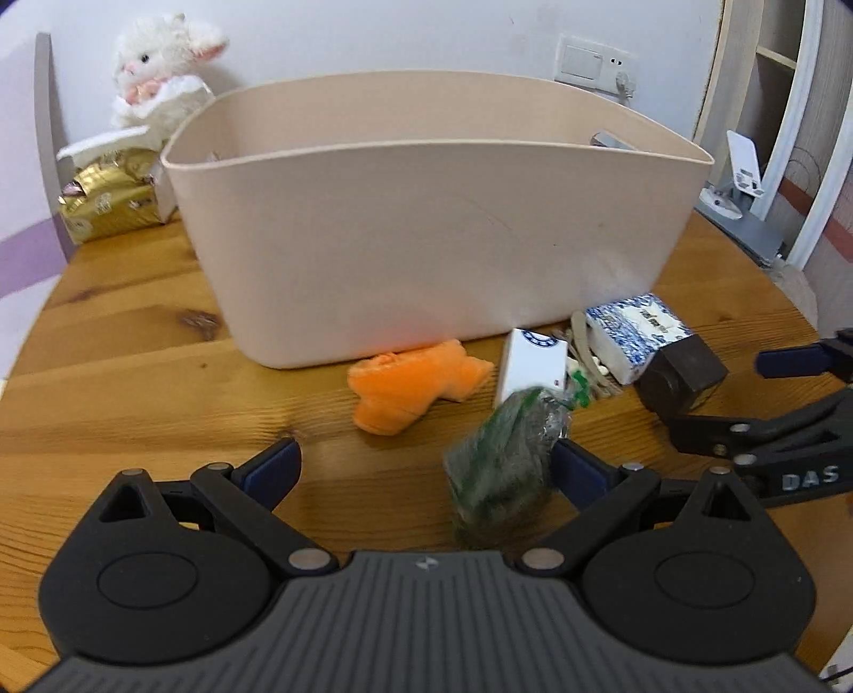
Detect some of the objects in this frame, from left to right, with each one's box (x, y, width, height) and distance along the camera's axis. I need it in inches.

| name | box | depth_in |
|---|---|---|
| large beige plastic bin | [164, 71, 549, 297] | 5.0 |
| orange plush toy | [348, 340, 146, 96] | 6.5 |
| green plastic packet | [444, 381, 145, 166] | 5.1 |
| small white box | [494, 329, 74, 78] | 7.5 |
| beige cord | [553, 329, 57, 70] | 7.6 |
| white wall socket | [554, 35, 84, 60] | 19.1 |
| beige cord | [570, 311, 51, 85] | 8.2 |
| blue and white box | [586, 293, 107, 92] | 7.7 |

